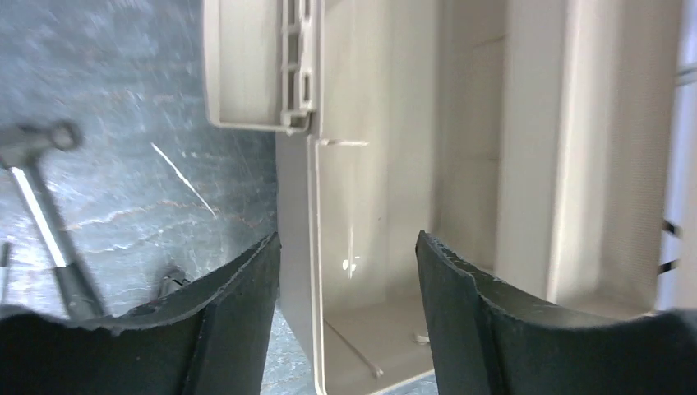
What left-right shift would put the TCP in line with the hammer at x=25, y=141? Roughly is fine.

Estimate: 8in to the left.

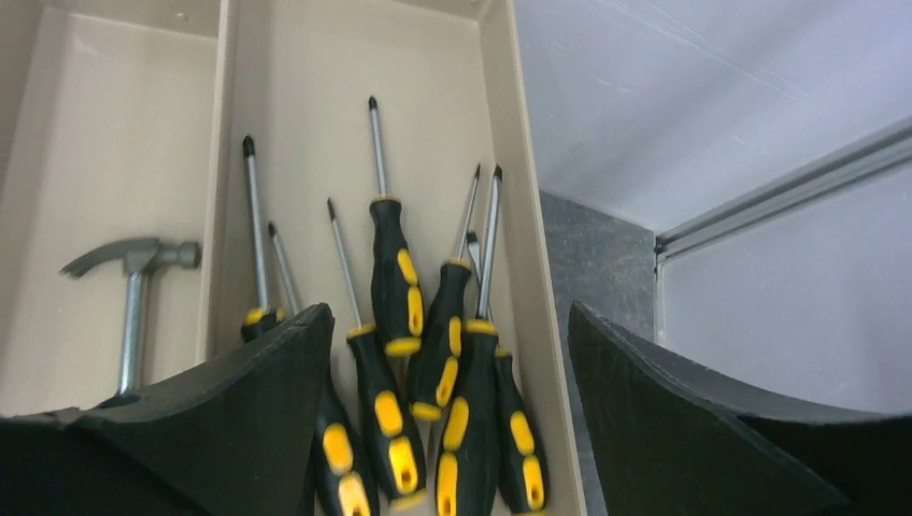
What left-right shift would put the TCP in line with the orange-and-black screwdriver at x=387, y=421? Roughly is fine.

Estimate: 1in to the left.

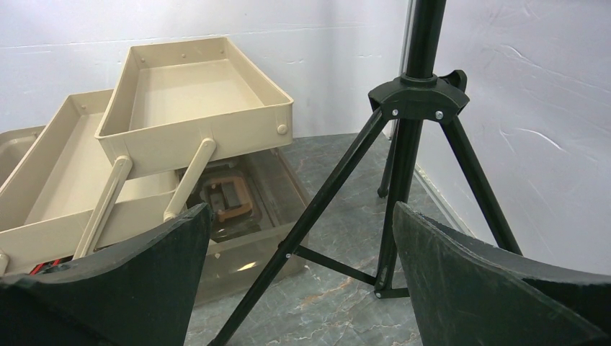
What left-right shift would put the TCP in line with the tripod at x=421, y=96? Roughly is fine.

Estimate: 3in to the right.

